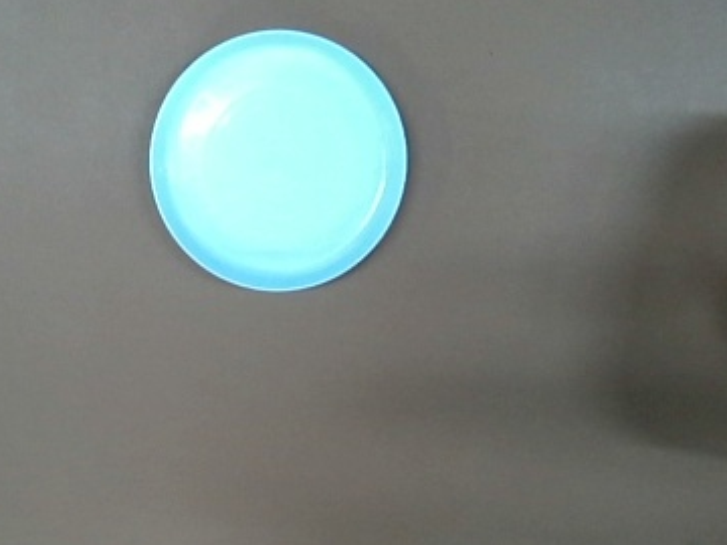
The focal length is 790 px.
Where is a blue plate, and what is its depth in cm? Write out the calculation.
Position in the image: (277, 144)
Opposite edges: (278, 31), (278, 289)
Apparent size = 289 - 31 = 258 px
Real size: about 18.4 cm
Depth = focal length * real size / apparent size = 790 * 18.4 / 258 = 56.3 cm
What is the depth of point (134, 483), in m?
0.636
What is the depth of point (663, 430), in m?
0.603
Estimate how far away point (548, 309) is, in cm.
59.0
